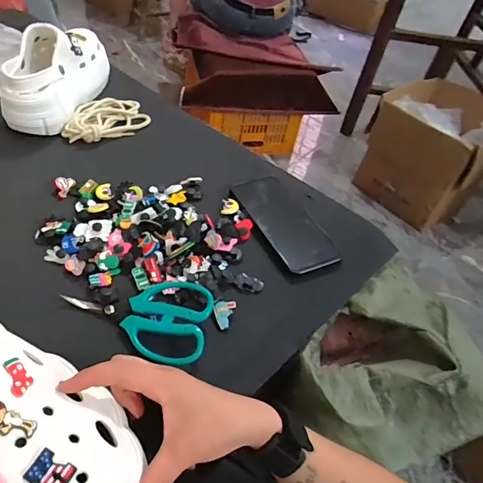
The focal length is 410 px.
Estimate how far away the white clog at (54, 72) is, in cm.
66.0
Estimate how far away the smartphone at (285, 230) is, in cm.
53.1
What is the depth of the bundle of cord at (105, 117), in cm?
66.2
